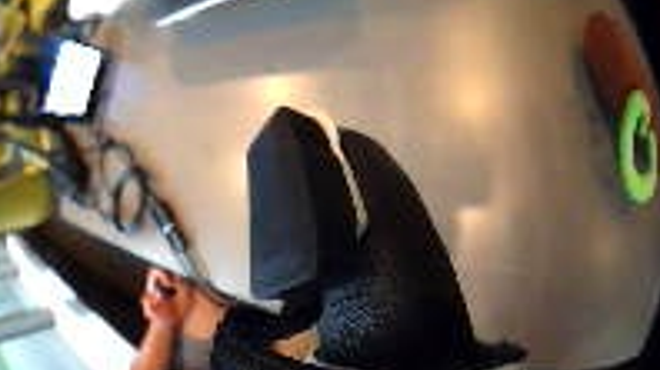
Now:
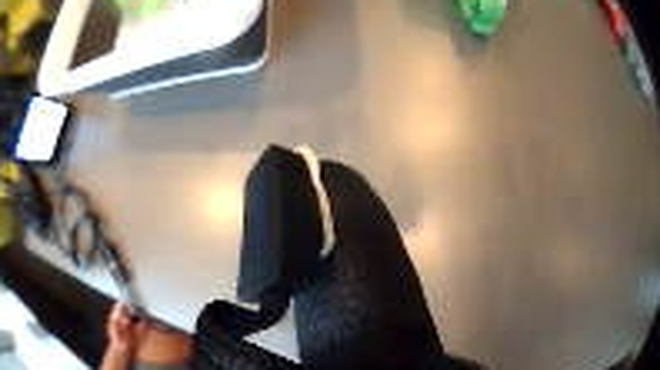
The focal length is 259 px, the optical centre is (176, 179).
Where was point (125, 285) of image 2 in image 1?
[182, 246]
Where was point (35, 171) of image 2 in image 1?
[67, 127]
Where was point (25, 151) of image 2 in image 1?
[55, 104]
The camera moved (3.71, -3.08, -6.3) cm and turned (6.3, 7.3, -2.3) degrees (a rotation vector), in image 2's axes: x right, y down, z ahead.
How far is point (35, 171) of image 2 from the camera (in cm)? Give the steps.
Match in image 1: (67, 127)
Lens distortion: too large to triangulate
Depth by eye ≈ 44.9 cm
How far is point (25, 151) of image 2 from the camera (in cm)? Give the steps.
Match in image 1: (55, 104)
Lens distortion: too large to triangulate
Depth by eye ≈ 40.6 cm
